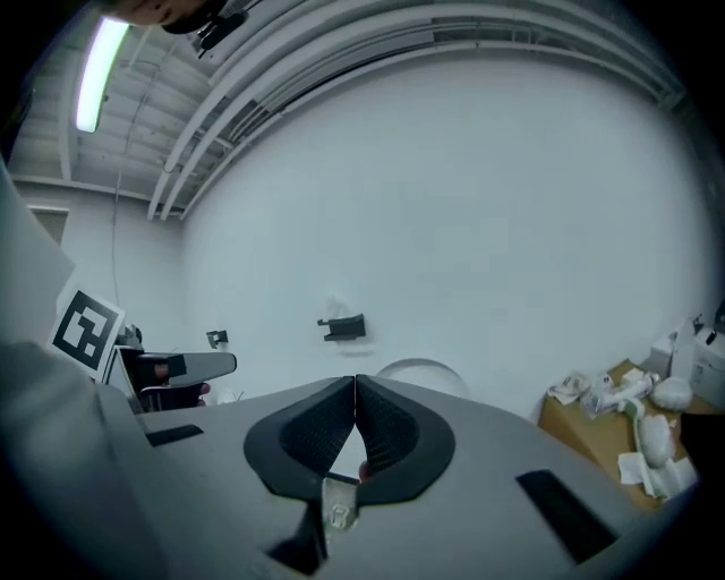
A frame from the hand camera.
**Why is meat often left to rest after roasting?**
Resting lets the juices settle so that the meat stays moist when it is cut.

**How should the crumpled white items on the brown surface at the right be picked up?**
Gently, with a light pinch.

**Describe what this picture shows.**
A fisheye view past a pair of black gripper fingers shows a room with a plain white wall, pipes along the ceiling, and a cluttered brown surface on the right.

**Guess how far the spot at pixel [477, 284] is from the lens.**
51.6 centimeters.

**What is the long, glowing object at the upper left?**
It is a ceiling light.

